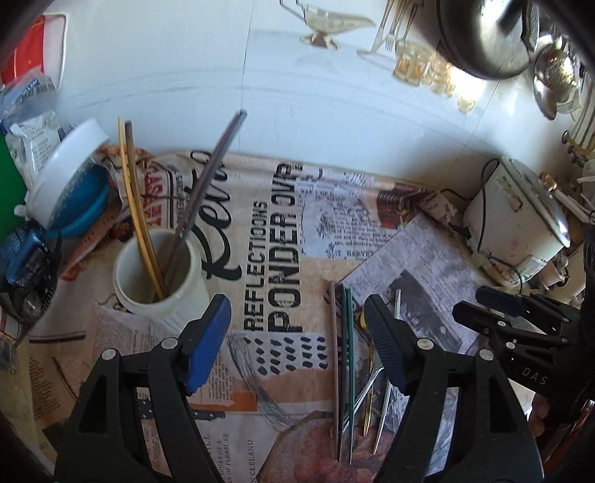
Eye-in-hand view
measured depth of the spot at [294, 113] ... 31.6cm
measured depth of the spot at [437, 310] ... 30.6cm
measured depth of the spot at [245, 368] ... 22.0cm
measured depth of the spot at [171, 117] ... 29.1cm
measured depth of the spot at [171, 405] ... 4.5cm
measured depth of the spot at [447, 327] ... 29.0cm
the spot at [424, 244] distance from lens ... 39.1cm
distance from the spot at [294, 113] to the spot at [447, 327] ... 41.7cm
